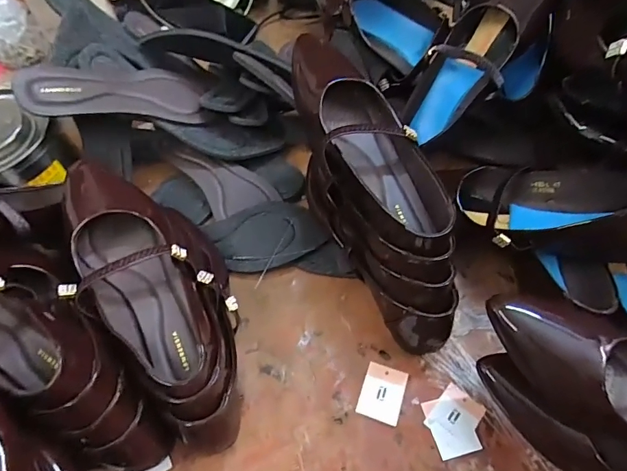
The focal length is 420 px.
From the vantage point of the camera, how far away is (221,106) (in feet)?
1.751

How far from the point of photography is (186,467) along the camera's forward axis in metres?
0.382

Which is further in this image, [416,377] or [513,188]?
[513,188]

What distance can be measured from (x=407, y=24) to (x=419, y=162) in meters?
0.281

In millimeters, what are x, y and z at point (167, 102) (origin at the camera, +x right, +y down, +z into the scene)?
(-181, -165, 521)

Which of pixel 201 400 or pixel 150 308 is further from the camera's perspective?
pixel 150 308

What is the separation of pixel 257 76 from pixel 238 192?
14.2cm

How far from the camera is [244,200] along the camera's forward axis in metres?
0.524

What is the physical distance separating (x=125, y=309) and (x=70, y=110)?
233 mm

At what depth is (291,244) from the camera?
484mm

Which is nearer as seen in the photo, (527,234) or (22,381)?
(22,381)

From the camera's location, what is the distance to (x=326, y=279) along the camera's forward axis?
476 mm

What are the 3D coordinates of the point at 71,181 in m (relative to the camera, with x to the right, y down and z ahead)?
(-0.245, -0.054, 0.424)

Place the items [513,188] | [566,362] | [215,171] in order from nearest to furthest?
1. [566,362]
2. [513,188]
3. [215,171]

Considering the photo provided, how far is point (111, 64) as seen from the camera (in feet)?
1.658

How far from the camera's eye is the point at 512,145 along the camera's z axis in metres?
0.518

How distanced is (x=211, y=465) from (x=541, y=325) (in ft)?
1.007

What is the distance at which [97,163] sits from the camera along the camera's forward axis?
0.514 m

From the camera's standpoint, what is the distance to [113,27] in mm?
533

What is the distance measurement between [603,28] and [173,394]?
50.6cm

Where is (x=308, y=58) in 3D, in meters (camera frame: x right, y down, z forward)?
(-0.005, -0.184, 0.437)

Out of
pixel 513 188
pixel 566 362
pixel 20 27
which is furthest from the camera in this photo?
pixel 20 27

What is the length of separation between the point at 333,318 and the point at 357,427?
110 mm
